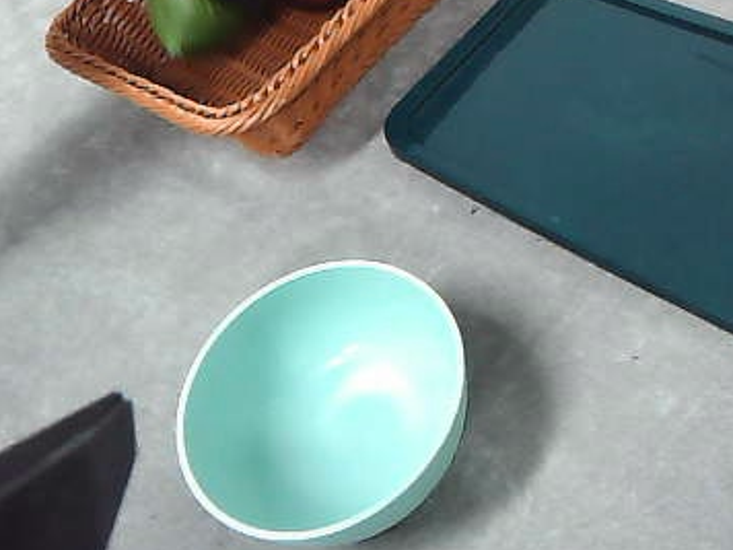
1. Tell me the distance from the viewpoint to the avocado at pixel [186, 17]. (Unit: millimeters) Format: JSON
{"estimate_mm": 544}
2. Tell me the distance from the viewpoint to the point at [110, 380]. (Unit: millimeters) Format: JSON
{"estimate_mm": 492}
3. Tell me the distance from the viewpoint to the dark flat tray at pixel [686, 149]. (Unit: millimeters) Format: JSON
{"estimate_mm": 446}
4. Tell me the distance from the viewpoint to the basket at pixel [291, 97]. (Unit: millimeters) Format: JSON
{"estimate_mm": 486}
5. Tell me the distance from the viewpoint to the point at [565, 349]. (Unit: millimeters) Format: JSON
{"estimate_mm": 414}
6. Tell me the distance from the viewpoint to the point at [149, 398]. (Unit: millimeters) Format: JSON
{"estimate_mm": 478}
